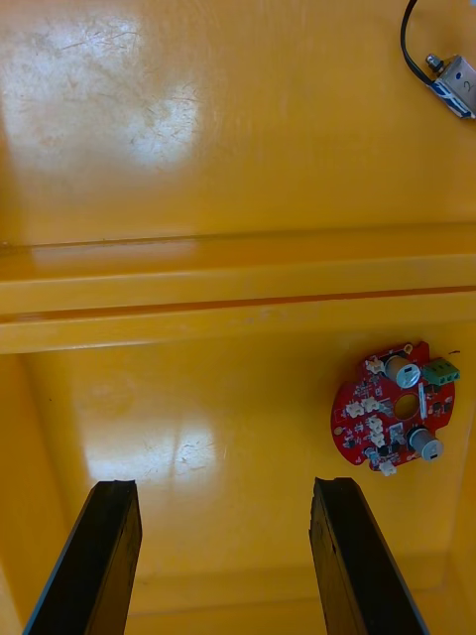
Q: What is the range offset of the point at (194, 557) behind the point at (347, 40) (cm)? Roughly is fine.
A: 11
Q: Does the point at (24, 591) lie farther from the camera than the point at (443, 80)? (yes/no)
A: Yes
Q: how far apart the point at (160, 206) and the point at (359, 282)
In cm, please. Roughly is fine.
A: 12
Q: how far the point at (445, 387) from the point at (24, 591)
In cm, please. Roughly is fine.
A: 30
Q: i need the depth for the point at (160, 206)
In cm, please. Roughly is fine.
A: 22
